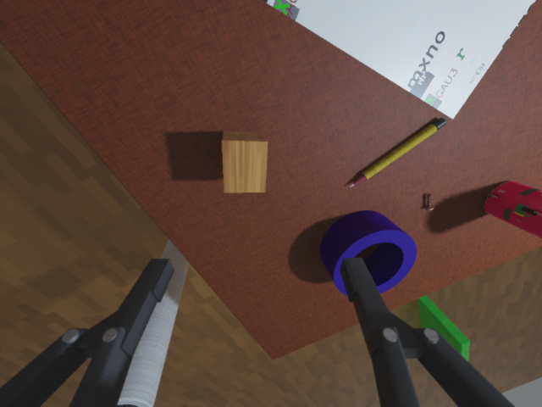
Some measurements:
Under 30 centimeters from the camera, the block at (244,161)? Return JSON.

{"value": true}

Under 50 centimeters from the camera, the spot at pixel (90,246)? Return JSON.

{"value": false}

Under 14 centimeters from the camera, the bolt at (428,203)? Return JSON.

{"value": false}

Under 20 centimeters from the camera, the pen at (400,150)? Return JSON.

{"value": false}

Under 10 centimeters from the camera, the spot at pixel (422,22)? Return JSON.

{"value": false}

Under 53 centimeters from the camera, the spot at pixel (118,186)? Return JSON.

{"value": false}

